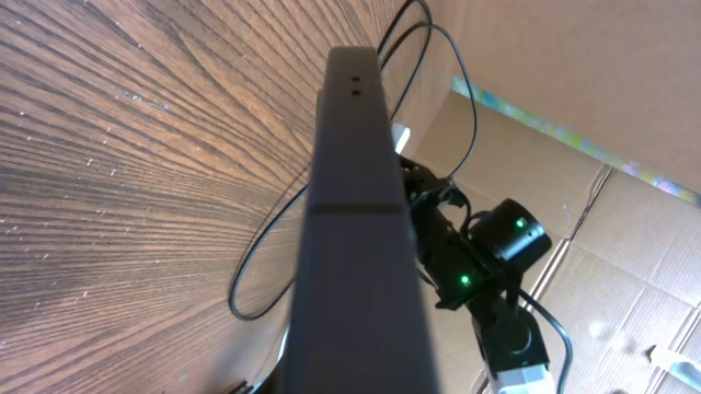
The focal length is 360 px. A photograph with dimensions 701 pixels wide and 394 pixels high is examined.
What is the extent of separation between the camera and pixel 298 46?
0.764 feet

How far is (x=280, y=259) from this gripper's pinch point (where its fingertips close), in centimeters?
33.9

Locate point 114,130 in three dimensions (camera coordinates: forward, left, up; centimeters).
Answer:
(14.7, 9.8, 2.8)

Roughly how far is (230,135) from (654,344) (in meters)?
1.059

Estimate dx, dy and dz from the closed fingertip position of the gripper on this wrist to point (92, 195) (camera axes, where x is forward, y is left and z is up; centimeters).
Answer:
(5.8, 11.1, 3.5)

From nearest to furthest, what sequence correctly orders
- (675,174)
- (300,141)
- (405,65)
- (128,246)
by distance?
(128,246) < (300,141) < (405,65) < (675,174)

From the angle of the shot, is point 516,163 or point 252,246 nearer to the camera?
point 252,246

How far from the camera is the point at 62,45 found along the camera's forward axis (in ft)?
0.379

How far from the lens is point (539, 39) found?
619 mm

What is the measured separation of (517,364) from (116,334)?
9.34 inches

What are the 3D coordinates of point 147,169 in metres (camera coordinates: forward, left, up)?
(0.173, 0.100, 0.014)

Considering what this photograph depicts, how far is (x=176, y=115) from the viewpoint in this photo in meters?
0.173

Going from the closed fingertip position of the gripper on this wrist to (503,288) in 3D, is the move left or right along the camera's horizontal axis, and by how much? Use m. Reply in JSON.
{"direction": "right", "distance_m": 0.162}

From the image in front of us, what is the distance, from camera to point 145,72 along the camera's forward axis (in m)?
0.146

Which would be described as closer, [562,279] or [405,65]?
[405,65]

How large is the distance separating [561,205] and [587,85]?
1.091ft

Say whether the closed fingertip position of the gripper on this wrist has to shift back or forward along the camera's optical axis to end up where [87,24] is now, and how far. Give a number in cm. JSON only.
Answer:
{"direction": "forward", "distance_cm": 2.3}

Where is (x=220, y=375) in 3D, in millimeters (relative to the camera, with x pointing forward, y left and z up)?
(436, 161, -220)

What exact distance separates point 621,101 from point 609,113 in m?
0.054

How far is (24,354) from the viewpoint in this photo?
0.164m

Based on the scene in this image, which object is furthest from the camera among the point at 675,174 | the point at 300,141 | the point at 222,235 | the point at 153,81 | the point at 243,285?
the point at 675,174

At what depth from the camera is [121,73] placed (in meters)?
0.137

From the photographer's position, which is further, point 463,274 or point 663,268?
point 663,268

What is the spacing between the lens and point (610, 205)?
86.6 centimetres

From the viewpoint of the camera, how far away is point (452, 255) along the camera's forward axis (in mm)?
390

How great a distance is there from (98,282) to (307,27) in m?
0.192

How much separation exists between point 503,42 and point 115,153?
0.717 metres
